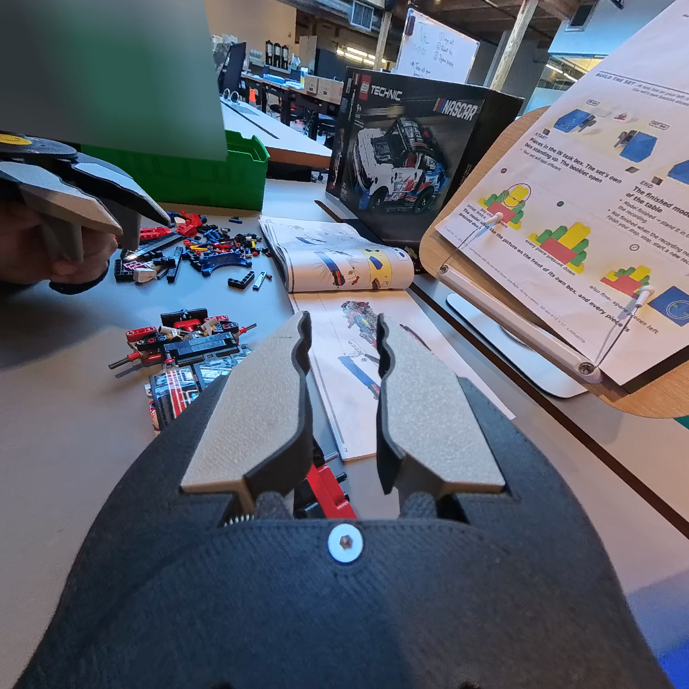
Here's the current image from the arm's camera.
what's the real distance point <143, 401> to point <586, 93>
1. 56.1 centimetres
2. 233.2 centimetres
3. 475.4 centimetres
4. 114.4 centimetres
1. 56.1 centimetres
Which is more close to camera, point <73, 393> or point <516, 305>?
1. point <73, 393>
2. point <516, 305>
1. point <73, 393>
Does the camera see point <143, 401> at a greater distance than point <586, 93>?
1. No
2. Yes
1. No
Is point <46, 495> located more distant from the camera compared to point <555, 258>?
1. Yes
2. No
2. No
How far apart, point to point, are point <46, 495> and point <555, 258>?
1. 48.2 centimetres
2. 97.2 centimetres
1. 48.2 centimetres
